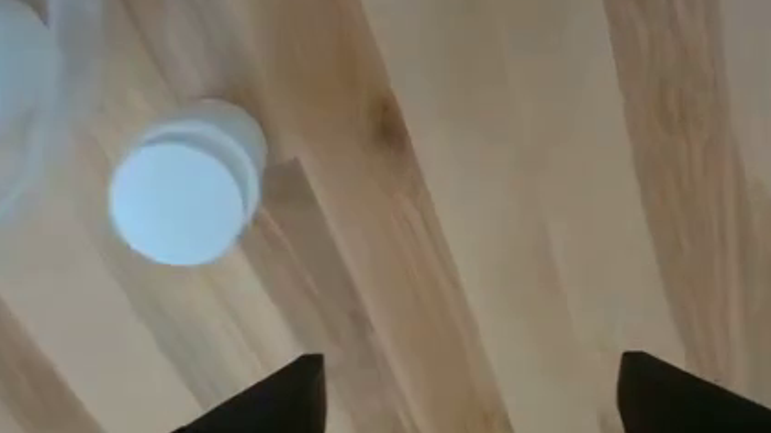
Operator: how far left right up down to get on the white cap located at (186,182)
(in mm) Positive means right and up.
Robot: [-75, 25]
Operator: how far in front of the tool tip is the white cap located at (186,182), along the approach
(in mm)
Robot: 63
